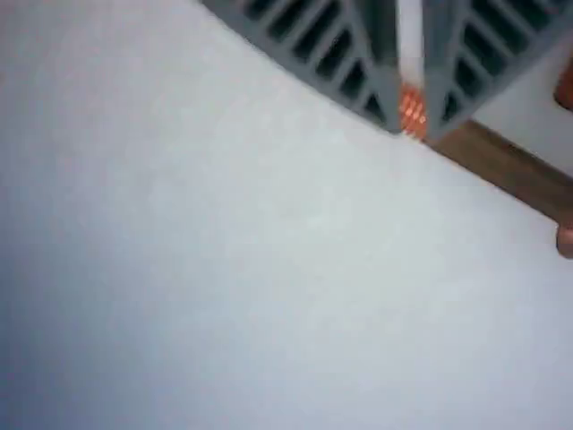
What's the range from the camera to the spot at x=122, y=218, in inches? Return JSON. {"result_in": 7.7}
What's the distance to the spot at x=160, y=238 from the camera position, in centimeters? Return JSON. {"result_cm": 19.4}
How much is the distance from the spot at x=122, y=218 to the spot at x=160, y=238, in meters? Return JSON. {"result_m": 0.022}
